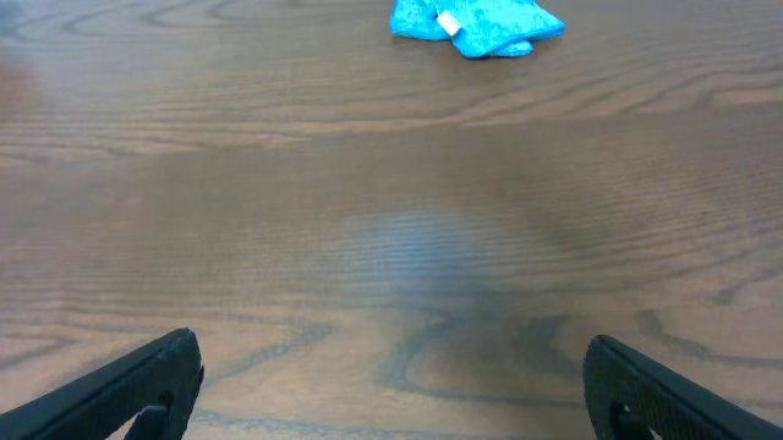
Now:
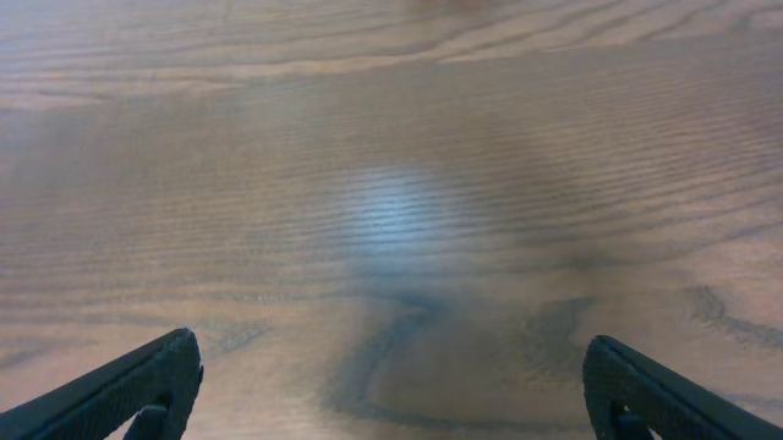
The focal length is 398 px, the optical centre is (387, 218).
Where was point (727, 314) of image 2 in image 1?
[663, 331]
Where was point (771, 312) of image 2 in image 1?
[695, 330]
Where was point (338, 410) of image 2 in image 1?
[386, 385]
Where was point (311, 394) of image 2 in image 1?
[367, 374]
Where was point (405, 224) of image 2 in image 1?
[434, 255]
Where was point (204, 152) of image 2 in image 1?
[282, 193]
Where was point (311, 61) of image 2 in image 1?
[361, 121]
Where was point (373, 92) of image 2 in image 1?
[410, 149]
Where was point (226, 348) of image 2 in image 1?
[307, 340]
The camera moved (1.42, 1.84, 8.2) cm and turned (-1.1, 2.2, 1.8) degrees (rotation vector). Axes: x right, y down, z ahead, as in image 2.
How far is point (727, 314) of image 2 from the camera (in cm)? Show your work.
In image 1: (663, 331)
Lens distortion: small
Without the rotation = (663, 331) rotated by (1.1, -2.2, -1.8) degrees = (643, 312)
Disparity in x = 643 - 727 = -84 px
Pixels from centre = 643 - 387 = 256 px
Depth = (focal length * move right - pixels from centre * move ahead) / disparity = (398 * 1.42 - 256 * 8.2) / (-84) = (565.16 - 2099.2) / (-84) = -1534.04 / (-84) = 18.3 cm
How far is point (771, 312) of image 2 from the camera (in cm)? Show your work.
In image 1: (695, 330)
Lens distortion: small
Without the rotation = (695, 330) rotated by (1.1, -2.2, -1.8) degrees = (673, 310)
Disparity in x = 673 - 771 = -98 px
Pixels from centre = 673 - 387 = 286 px
Depth = (focal length * move right - pixels from centre * move ahead) / disparity = (398 * 1.42 - 286 * 8.2) / (-98) = (565.16 - 2345.2) / (-98) = -1780.04 / (-98) = 18.2 cm
